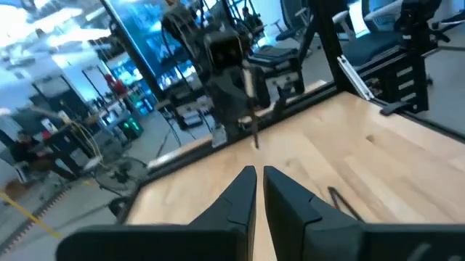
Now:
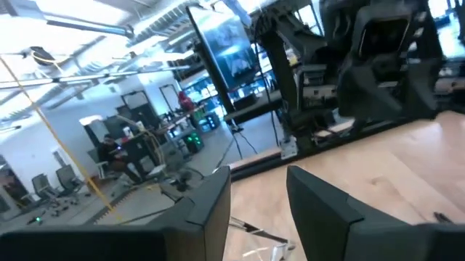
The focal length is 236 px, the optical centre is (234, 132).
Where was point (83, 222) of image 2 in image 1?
[6, 235]
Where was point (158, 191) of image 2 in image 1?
[96, 186]
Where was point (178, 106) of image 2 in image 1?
[108, 90]
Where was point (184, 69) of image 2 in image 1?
[109, 48]
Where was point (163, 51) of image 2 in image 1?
[80, 27]
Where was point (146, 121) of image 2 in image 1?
[70, 110]
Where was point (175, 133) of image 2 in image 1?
[109, 120]
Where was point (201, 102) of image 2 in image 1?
[135, 84]
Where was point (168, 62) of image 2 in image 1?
[89, 41]
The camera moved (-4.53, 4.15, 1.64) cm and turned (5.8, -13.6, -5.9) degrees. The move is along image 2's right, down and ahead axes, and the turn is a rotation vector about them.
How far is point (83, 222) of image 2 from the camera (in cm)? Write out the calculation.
Match in image 1: (6, 235)
Lens distortion: small
With the camera's turn undone = (6, 235) rotated by (-5.8, 13.6, 5.9) degrees = (81, 225)
Shift in y = 225 - 222 = 3 px, too small to triangulate
Depth by eye ≈ 378.9 cm
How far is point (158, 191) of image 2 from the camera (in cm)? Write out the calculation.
Match in image 1: (96, 186)
Lens distortion: small
With the camera's turn undone = (96, 186) rotated by (-5.8, 13.6, 5.9) degrees = (155, 194)
Shift in x = 155 - 158 = -3 px, too small to triangulate
Depth by eye ≈ 380.0 cm
